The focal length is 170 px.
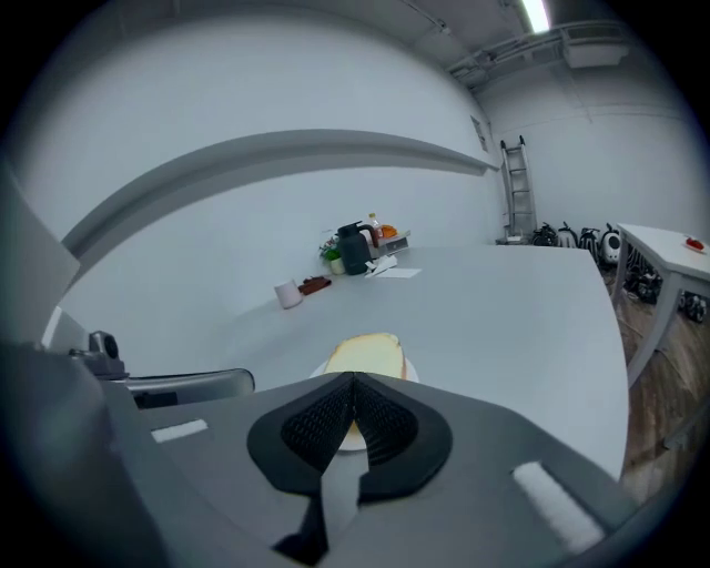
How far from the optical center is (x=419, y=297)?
390 mm

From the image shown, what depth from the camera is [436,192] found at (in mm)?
1304

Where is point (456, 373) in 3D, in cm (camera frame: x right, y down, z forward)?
(12.7, 11.2, 18.0)

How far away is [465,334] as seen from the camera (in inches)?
9.25

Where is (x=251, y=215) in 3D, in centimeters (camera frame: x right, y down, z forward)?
(-48.2, -32.0, 66.8)

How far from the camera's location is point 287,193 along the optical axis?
734 mm

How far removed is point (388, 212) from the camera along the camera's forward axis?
3.472ft

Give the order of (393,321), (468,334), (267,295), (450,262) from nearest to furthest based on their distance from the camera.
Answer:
(468,334) < (393,321) < (450,262) < (267,295)

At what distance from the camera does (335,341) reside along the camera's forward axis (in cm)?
32.9

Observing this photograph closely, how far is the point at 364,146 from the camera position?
2.962 feet

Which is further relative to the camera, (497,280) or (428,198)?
(428,198)

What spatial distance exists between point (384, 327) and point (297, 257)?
0.64m

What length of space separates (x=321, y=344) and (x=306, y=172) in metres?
0.85

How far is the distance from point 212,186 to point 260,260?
415 mm

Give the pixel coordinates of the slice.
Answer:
(366,354)

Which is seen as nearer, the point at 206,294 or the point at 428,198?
the point at 206,294

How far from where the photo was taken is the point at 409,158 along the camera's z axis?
111.1cm

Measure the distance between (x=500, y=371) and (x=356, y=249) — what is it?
0.63 m
